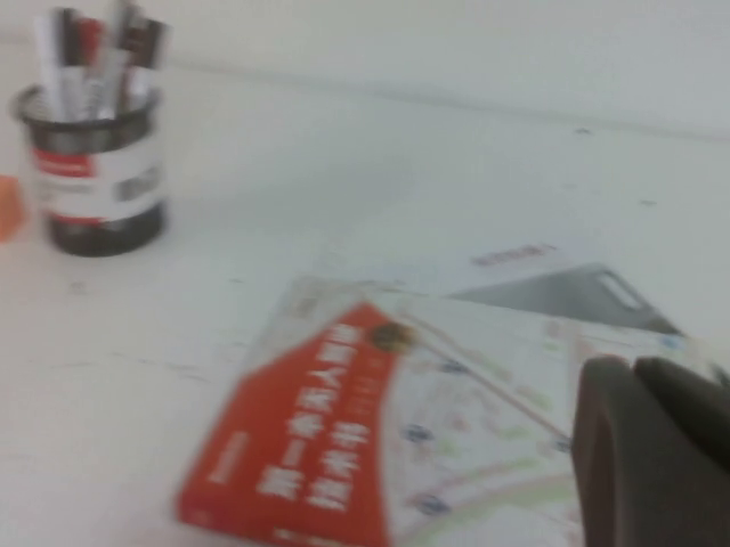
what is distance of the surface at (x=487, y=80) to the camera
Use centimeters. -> 75 cm, roughly.
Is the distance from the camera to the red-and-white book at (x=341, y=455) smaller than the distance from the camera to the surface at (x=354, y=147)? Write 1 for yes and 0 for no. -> 1
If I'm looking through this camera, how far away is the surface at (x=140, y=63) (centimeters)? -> Depth: 47 cm.
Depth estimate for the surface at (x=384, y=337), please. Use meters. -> 0.40 m.
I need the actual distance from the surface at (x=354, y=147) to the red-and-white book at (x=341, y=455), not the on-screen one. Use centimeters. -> Straight line: 40 cm.
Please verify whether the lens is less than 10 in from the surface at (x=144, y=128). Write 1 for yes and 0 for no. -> 0
